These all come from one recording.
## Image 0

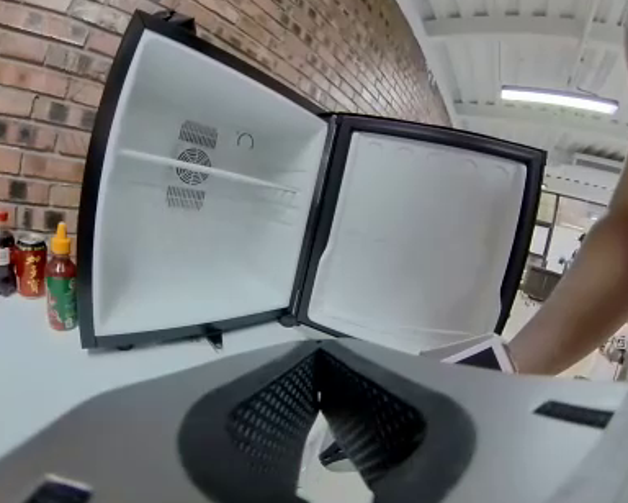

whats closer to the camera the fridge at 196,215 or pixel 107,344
pixel 107,344
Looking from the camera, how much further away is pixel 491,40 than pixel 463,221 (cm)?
96.5 cm
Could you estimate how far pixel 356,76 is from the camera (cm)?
103.6 cm
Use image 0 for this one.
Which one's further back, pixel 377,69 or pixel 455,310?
pixel 377,69
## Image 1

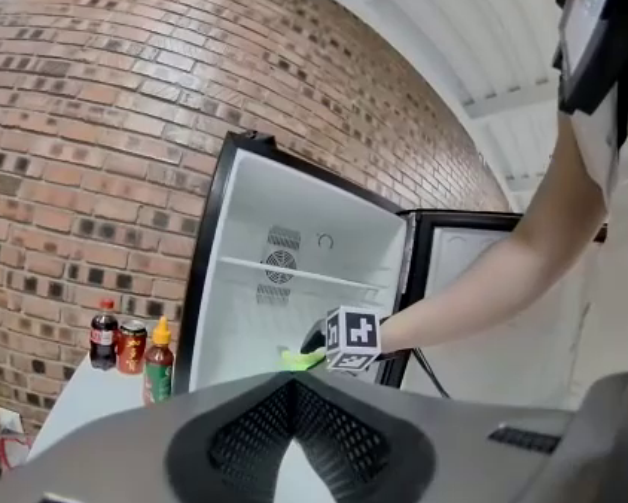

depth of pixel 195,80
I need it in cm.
52.7 cm
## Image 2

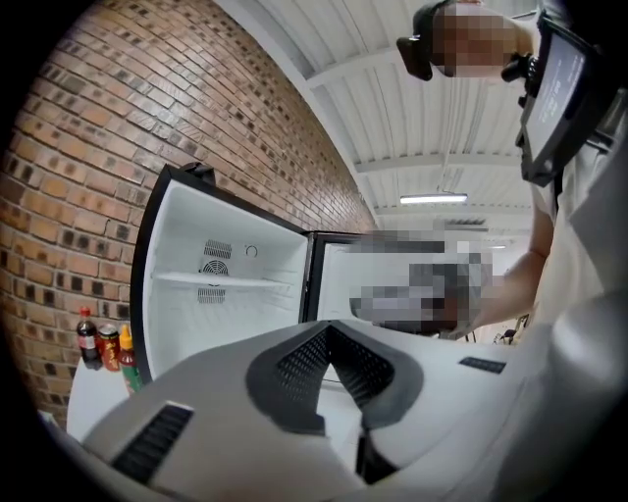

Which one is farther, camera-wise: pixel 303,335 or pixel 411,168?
pixel 411,168
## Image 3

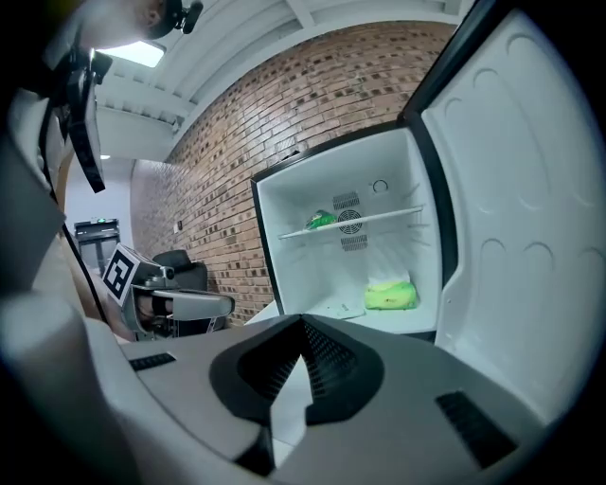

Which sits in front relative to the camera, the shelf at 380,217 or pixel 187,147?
the shelf at 380,217
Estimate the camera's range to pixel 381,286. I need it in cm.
34.6 cm
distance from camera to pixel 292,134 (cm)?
65.1 cm
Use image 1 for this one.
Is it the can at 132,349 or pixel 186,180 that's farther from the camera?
pixel 186,180
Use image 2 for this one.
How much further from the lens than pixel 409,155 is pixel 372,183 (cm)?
85.4 cm
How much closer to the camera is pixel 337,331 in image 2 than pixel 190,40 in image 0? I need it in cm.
14.5 cm
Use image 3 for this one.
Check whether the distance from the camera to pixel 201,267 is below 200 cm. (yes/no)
yes
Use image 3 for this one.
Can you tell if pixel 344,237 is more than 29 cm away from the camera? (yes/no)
yes
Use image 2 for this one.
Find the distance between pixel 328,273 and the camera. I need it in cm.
42.2 cm
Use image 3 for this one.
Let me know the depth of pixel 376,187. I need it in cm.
41.2 cm
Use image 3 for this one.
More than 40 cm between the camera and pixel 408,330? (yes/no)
no
